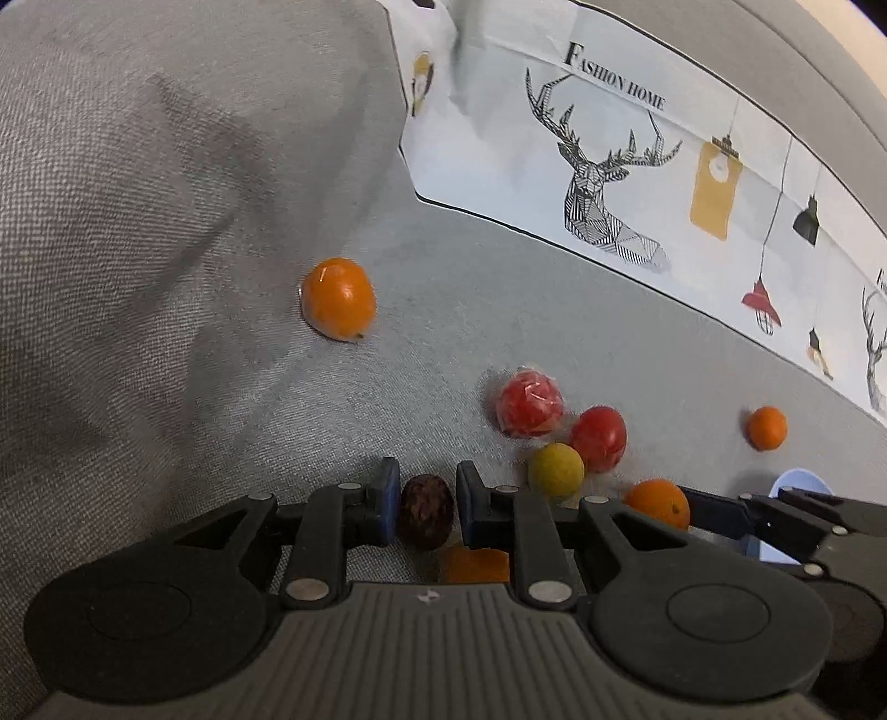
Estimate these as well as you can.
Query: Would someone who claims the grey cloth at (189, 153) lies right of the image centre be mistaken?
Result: yes
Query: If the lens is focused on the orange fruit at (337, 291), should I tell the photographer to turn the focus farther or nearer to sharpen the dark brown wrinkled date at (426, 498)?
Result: nearer
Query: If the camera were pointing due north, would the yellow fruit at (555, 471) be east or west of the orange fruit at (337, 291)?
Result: east
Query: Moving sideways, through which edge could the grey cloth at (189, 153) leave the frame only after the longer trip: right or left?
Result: right
